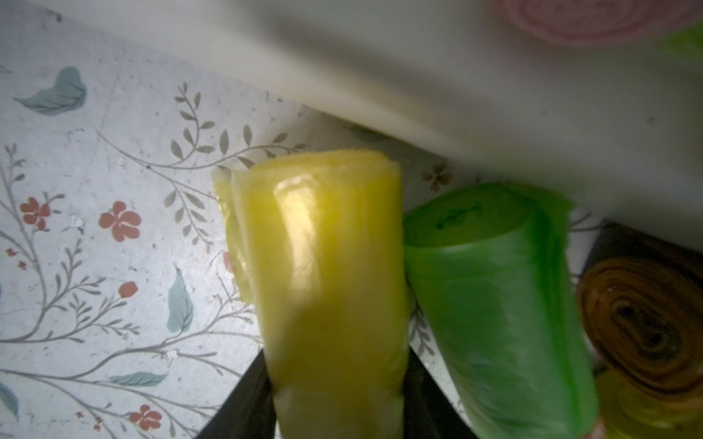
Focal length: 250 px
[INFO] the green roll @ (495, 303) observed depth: 63 mm
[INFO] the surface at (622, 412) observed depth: 98 mm
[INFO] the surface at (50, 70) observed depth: 93 mm
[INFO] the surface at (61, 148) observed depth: 99 mm
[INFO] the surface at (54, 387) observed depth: 122 mm
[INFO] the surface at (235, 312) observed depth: 112 mm
